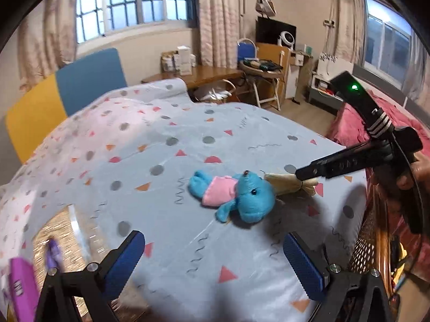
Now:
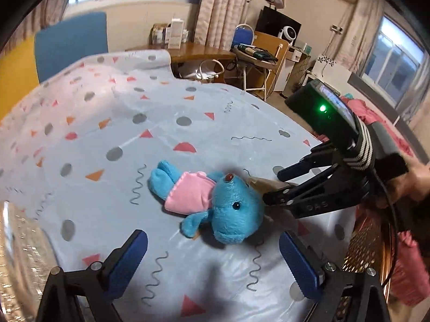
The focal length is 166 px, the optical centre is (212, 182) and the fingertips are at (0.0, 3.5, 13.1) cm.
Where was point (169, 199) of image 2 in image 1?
[205, 196]
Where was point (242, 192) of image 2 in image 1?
[256, 181]
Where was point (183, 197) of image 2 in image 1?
[216, 193]
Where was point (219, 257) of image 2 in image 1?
[247, 235]
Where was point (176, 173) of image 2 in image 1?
[208, 178]
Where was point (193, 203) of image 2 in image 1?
[223, 196]
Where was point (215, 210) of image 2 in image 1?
[239, 197]
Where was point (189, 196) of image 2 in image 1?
[220, 192]
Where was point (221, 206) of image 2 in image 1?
[242, 193]
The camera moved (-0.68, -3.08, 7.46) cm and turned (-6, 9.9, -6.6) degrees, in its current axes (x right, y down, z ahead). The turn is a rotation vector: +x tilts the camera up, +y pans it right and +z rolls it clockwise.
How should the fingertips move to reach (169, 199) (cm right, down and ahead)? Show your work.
Same point in image 1: (205, 196)
Lens distortion: small
Without the rotation = (205, 196) rotated by (6, -9.9, 6.6) degrees = (175, 176)
Disparity in y = 176 − 199 = -23 px
Pixels from centre = 176 − 182 = -6 px
Depth = (focal length × move down − pixels from centre × move ahead) ÷ disparity = (166 × (-3.08) − (-6) × 7.46) ÷ (-23) = (-511.28 − (-44.76)) ÷ (-23) = -466.52 ÷ (-23) = 20.3 cm
Right of the camera = (x − centre x) × depth ÷ focal length = (169 − 212) × 20.3 ÷ 166 = -5.3 cm
Down from the camera = (y − centre y) × depth ÷ focal length = (199 − 182) × 20.3 ÷ 166 = 2.1 cm
From the fingertips = (right, down, depth) − fingertips = (-5.3, 2.1, 20.3) − (0.0, 3.5, 13.1) = (-5.3, -1.4, 7.2) cm
If I closed now, would that point be between the fingertips? no
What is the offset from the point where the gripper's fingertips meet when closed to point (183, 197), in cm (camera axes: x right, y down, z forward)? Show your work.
Same point in image 1: (216, 193)
Lens distortion: small
Without the rotation = (216, 193) rotated by (6, -9.9, 6.6) degrees = (187, 174)
Disparity in y = 174 − 197 = -23 px
Pixels from centre = 174 − 182 = -8 px
Depth = (focal length × move down − pixels from centre × move ahead) ÷ disparity = (166 × (-3.08) − (-8) × 7.46) ÷ (-23) = (-511.28 − (-59.68)) ÷ (-23) = -451.6 ÷ (-23) = 19.6 cm
Right of the camera = (x − centre x) × depth ÷ focal length = (183 − 212) × 19.6 ÷ 166 = -3.4 cm
Down from the camera = (y − centre y) × depth ÷ focal length = (197 − 182) × 19.6 ÷ 166 = 1.8 cm
From the fingertips = (right, down, depth) − fingertips = (-3.4, 1.8, 19.6) − (0.0, 3.5, 13.1) = (-3.4, -1.7, 6.5) cm
If I closed now, would that point be between the fingertips? no
